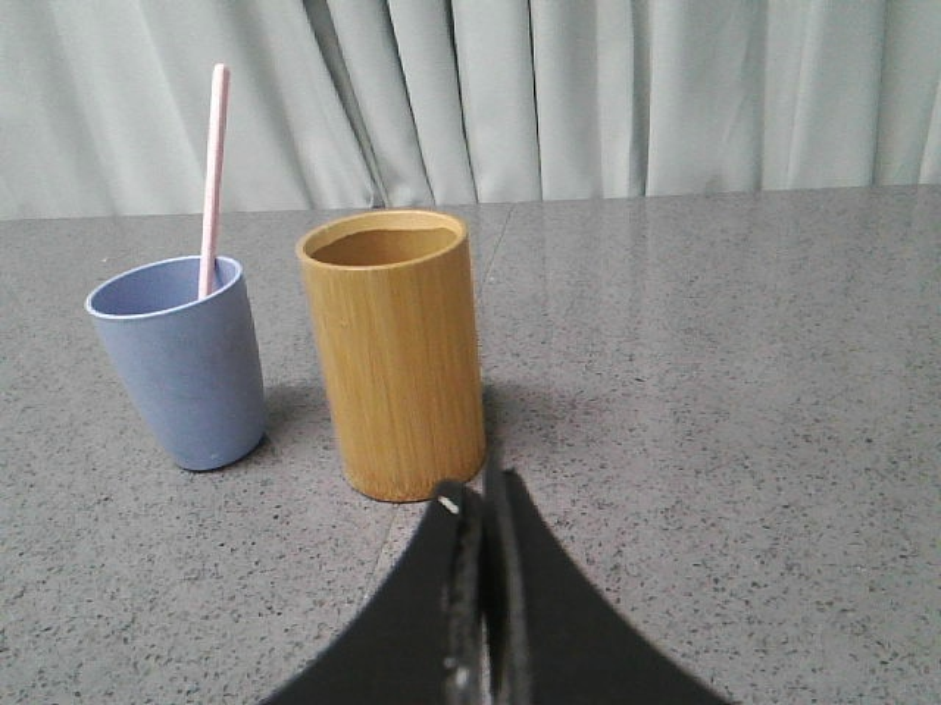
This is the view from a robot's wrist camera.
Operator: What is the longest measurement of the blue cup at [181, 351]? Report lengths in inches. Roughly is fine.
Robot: 5 in.
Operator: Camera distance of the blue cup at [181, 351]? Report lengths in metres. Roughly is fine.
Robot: 0.36 m.
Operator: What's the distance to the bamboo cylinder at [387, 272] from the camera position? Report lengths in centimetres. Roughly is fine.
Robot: 32 cm.
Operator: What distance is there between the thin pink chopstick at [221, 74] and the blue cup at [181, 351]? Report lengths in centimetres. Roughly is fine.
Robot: 16 cm.
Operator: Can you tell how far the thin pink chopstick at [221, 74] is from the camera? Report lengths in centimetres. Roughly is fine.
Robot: 41 cm.
